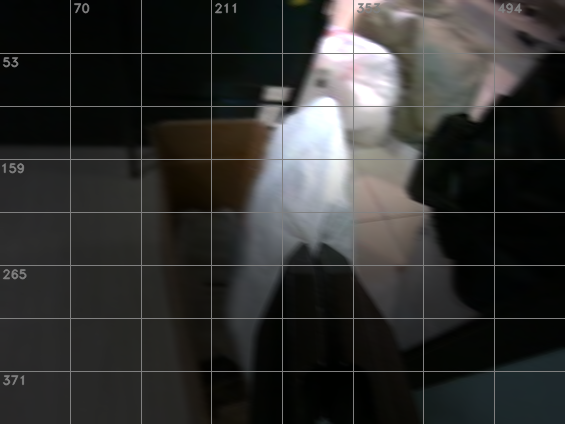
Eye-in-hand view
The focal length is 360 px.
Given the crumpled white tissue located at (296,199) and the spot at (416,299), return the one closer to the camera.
That's the crumpled white tissue located at (296,199).

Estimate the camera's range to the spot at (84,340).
Around 72.7cm.

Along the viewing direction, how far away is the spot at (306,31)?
I'd say 77.1cm.

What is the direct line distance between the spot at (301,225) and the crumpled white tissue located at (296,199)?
Best guess: 1.0cm.

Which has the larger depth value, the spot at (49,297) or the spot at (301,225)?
The spot at (49,297) lies farther out.

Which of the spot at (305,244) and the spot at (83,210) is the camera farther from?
That would be the spot at (83,210).

